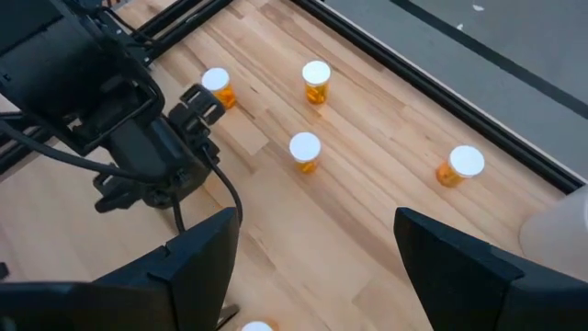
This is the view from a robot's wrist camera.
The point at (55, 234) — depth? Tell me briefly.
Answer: Close to 487 millimeters.
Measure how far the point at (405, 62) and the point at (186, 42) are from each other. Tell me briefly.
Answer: Around 437 millimeters, point to point.
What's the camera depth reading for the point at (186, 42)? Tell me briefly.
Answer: The depth is 616 millimeters.
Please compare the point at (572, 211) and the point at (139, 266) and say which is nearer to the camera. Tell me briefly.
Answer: It looks like the point at (139, 266) is nearer.
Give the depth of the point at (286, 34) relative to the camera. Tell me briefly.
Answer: The camera is 600 millimeters from the point at (286, 34).
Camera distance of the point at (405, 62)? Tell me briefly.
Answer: Approximately 535 millimeters.
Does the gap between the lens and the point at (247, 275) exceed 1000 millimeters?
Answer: No.
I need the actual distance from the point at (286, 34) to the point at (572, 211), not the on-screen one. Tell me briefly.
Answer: roughly 528 millimeters
